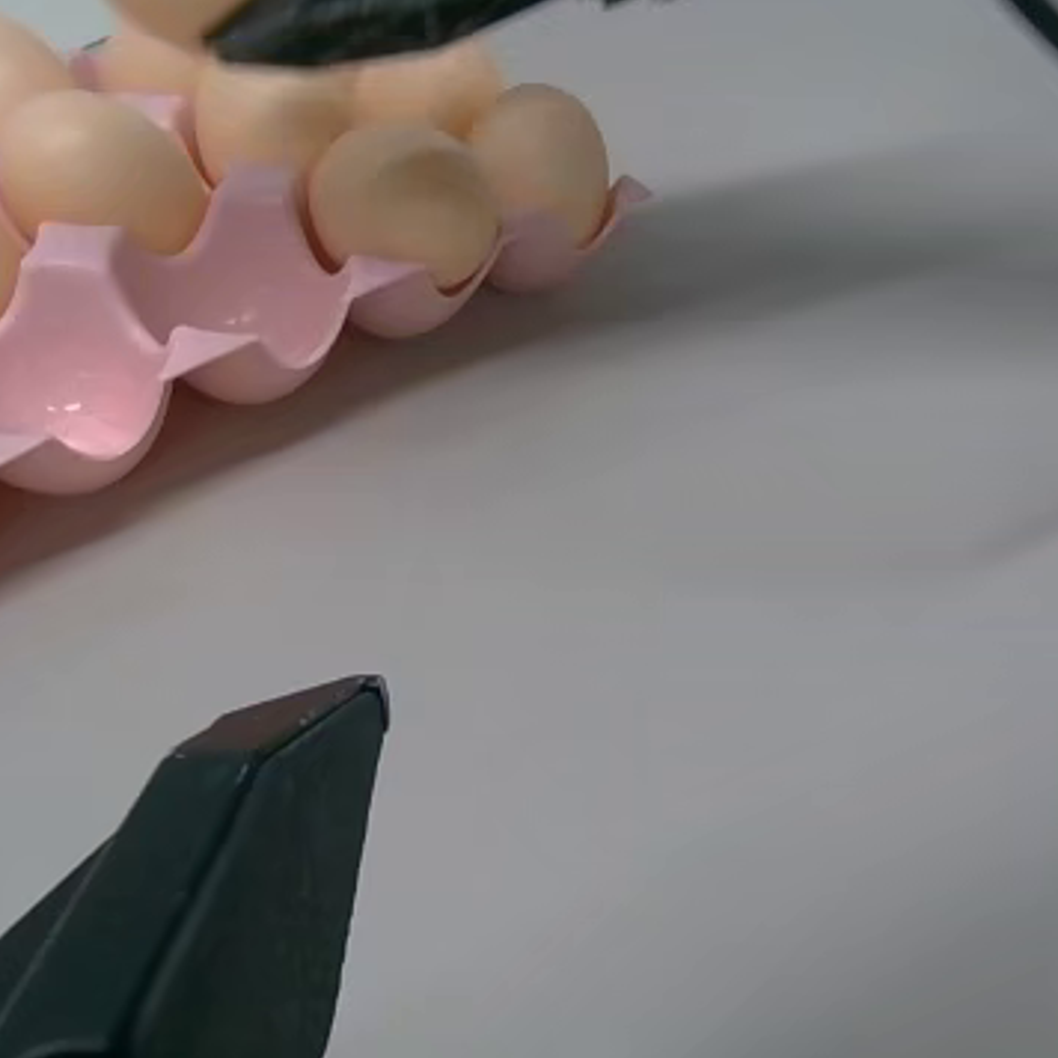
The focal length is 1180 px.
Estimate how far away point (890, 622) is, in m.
0.253
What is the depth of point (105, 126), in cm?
25.4
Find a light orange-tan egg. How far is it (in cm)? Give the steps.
Pixel: (402, 194)
Endpoints: (310, 176), (498, 223)
Apparent size = sqrt((498 - 310)^2 + (223 - 176)^2) = 194 px
Physical size ≈ 4.4 cm
Depth = focal length * physical size / apparent size = 1180 * 4.4 / 194 = 26.8 cm
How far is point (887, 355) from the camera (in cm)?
32.0
